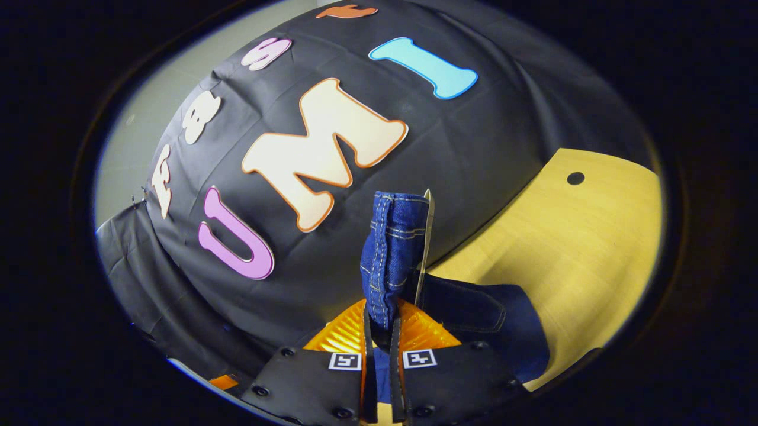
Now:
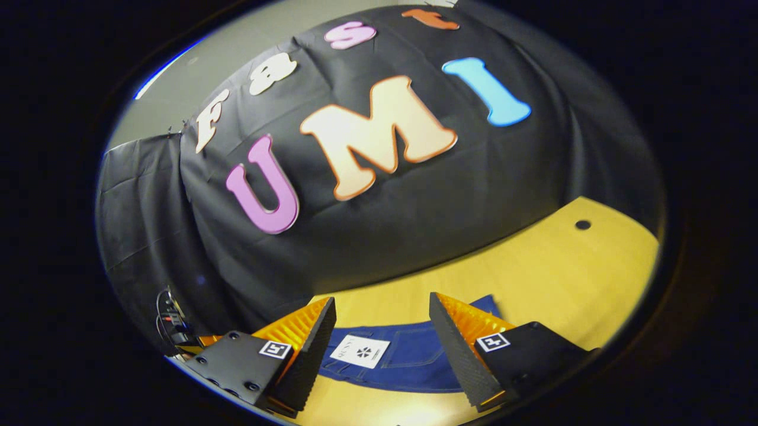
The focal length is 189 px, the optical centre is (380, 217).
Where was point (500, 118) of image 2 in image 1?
[447, 91]
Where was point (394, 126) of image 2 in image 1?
[335, 136]
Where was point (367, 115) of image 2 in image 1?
[303, 132]
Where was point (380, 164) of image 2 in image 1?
[334, 182]
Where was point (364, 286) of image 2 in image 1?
hidden
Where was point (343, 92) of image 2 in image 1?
[273, 115]
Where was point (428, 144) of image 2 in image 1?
[377, 143]
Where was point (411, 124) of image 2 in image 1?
[352, 128]
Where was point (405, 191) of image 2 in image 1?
[370, 202]
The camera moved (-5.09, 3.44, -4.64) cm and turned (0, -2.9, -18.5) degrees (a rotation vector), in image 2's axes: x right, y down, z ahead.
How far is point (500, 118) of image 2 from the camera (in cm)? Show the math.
In image 1: (447, 91)
Lens distortion: too large to triangulate
Estimated depth ≈ 39.8 cm
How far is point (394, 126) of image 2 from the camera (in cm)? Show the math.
In image 1: (335, 136)
Lens distortion: too large to triangulate
Estimated depth ≈ 44.8 cm
